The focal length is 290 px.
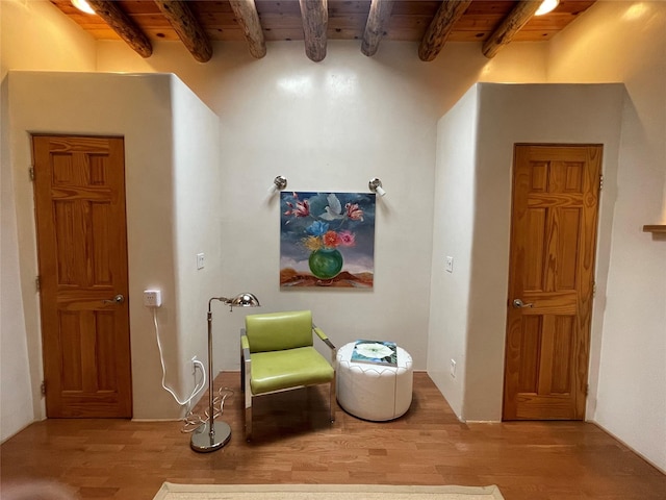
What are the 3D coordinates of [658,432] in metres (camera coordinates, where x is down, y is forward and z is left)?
(1.22, 1.93, -2.18)

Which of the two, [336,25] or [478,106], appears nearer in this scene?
[478,106]

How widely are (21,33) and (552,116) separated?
4095 mm

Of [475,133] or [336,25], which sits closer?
[475,133]

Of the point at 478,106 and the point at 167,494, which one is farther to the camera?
the point at 478,106

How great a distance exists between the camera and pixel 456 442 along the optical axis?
214 cm

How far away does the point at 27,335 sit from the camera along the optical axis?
223 centimetres

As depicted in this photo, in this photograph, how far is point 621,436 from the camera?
2.16 meters

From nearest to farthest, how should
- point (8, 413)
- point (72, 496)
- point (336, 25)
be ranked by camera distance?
point (72, 496) < point (8, 413) < point (336, 25)

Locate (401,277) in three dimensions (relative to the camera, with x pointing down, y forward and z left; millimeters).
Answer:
(298, 3111, -736)

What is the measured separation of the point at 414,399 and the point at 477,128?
238cm

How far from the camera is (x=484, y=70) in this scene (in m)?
3.01

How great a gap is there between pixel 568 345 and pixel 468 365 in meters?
0.84

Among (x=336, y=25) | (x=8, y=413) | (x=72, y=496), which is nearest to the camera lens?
(x=72, y=496)

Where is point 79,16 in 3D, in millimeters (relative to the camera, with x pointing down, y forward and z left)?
(-2149, 2648, 2330)

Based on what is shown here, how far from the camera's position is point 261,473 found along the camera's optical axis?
6.06ft

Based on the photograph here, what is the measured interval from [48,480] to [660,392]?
3.98 metres

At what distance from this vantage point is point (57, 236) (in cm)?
222

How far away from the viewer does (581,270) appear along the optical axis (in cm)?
230

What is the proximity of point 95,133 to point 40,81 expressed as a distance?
0.52 metres

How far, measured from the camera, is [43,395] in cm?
229

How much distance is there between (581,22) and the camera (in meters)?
2.59

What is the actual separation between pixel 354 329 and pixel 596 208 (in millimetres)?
2362
